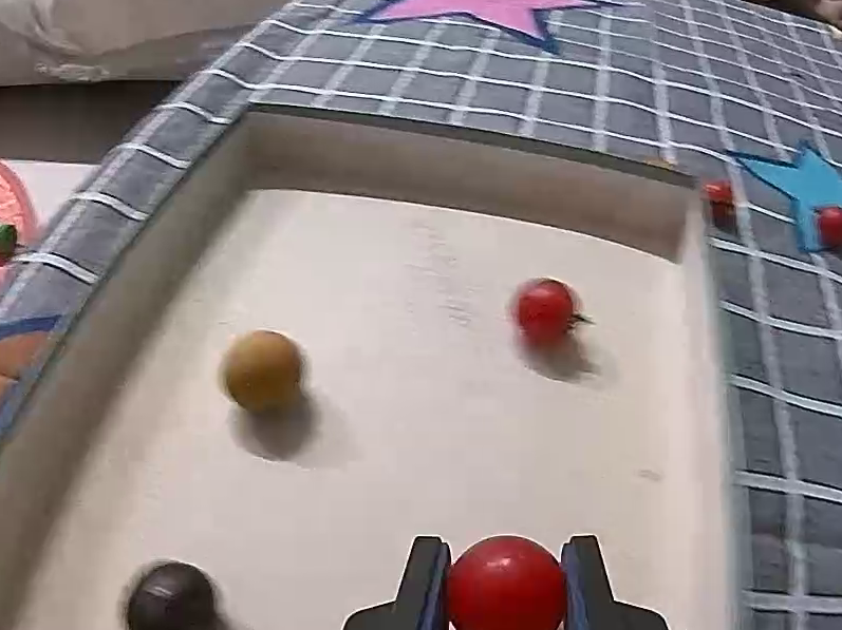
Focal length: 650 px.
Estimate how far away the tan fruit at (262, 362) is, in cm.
19.7
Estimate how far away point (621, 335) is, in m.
0.24
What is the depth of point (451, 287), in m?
0.25
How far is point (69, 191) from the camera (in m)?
1.05
